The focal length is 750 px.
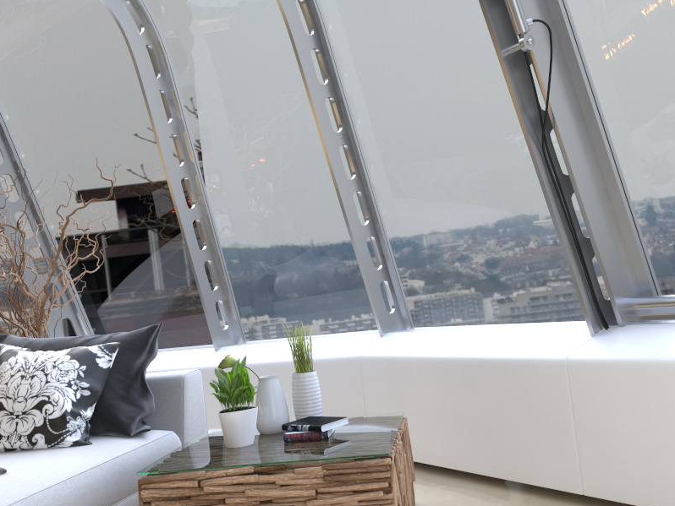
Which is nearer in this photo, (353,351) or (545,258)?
(545,258)

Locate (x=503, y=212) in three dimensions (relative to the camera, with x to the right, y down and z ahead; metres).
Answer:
(0.86, -0.21, 3.90)

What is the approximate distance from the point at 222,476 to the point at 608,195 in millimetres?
2021

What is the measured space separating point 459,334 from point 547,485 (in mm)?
1014

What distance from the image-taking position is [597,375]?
120 inches

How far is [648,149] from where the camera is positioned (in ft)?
10.3

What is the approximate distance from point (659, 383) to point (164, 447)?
2249 millimetres

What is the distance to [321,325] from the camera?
203 inches

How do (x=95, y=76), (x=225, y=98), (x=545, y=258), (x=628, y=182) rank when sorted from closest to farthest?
1. (x=628, y=182)
2. (x=545, y=258)
3. (x=225, y=98)
4. (x=95, y=76)

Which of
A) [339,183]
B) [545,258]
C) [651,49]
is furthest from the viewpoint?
[339,183]

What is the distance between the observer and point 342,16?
4344 mm

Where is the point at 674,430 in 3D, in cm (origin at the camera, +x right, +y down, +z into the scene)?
(125, 66, 279)

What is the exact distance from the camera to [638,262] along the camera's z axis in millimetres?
3325

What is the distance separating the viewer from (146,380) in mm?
4000

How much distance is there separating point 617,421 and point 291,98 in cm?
279

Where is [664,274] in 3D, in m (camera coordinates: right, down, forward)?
(1.43, 0.10, 3.29)

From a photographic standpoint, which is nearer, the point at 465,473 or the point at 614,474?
the point at 614,474

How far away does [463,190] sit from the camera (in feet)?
13.4

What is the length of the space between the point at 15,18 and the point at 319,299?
2.81 m

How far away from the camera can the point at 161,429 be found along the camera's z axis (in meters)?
3.89

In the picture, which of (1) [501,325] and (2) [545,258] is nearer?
(2) [545,258]

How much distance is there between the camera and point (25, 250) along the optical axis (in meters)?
5.71

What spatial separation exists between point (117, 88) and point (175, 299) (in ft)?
5.14
